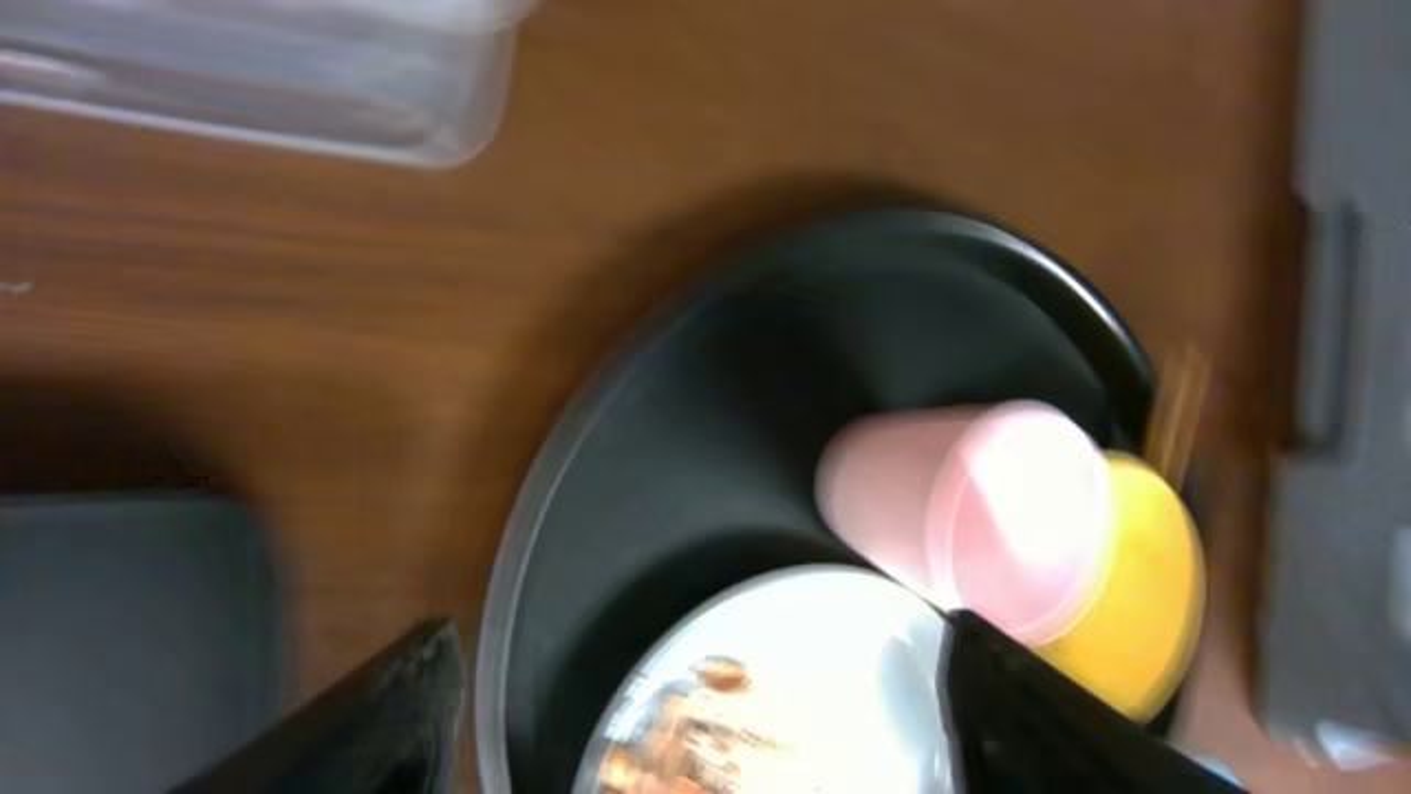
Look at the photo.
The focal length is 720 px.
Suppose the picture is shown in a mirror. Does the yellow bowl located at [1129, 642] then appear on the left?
Yes.
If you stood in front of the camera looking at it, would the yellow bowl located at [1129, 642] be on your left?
Yes.
